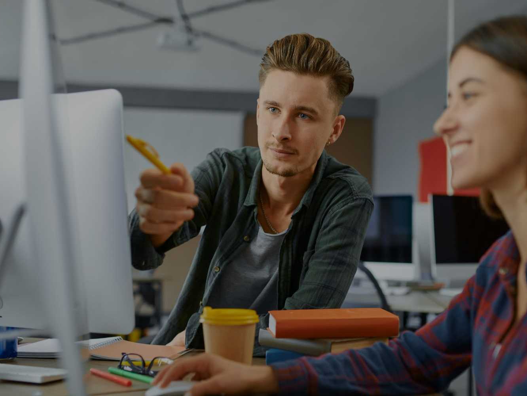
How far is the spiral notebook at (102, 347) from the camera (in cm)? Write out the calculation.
Edge pixels: (17, 348), (184, 348)
Real span across the line of sight ≈ 34.7 cm
Span in pixels = 184 - 17 = 167 px
Focal length ≈ 540 px
Depth = focal length * real span / span in pixels = 540 * 34.7 / 167 = 112.2 cm
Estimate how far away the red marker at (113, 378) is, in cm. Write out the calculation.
Edge pixels: (89, 371), (132, 384)
Real span across the line of sight ≈ 7.6 cm
Span in pixels = sqrt((132 - 89)^2 + (384 - 371)^2) = 45 px
Depth = focal length * real span / span in pixels = 540 * 7.6 / 45 = 91.2 cm
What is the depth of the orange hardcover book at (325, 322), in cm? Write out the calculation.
Edge pixels: (268, 326), (399, 322)
Real span across the line of sight ≈ 22.6 cm
Span in pixels = sqrt((399 - 268)^2 + (326 - 322)^2) = 131 px
Depth = focal length * real span / span in pixels = 540 * 22.6 / 131 = 93.2 cm
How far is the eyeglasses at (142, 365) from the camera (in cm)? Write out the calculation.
Edge pixels: (121, 357), (171, 362)
Real span across the line of sight ≈ 9.4 cm
Span in pixels = sqrt((171 - 121)^2 + (362 - 357)^2) = 50 px
Depth = focal length * real span / span in pixels = 540 * 9.4 / 50 = 101.5 cm
